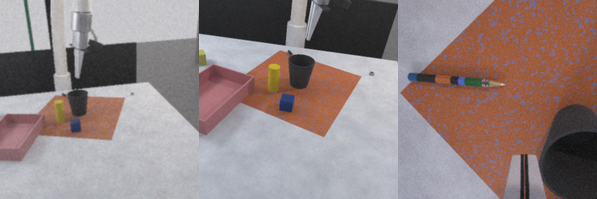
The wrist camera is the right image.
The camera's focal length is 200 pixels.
Q1. How far away does the cup sit from the point where this was shot in mm? Leave out the unit.
A1. 228

Q2. Would you say the pencil is left or right of the gripper?
A2. left

Q3. lateral offset of the cup from the gripper fingers in mm?
A3. right 71

Q4. Compute the up-down displacement of the pencil from the gripper's pointing axis in the gripper's frame. Answer in mm.
A4. up 28

